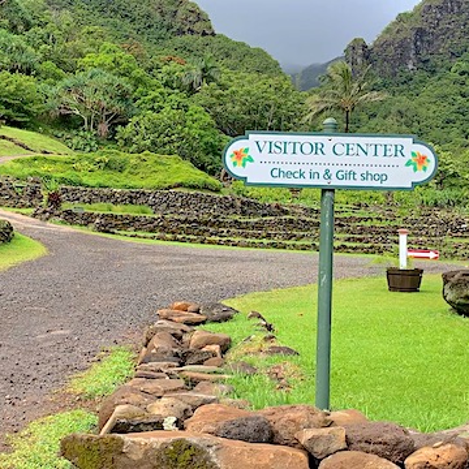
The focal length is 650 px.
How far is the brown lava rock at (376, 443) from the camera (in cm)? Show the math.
Edges: (345, 427), (415, 448)
True size ≈ 33.9 cm
Apparent size = sqrt((415 - 345)^2 + (448 - 427)^2) = 73 px
Distance from the camera = focal length * true size / apparent size = 650 * 33.9 / 73 = 301.8 cm
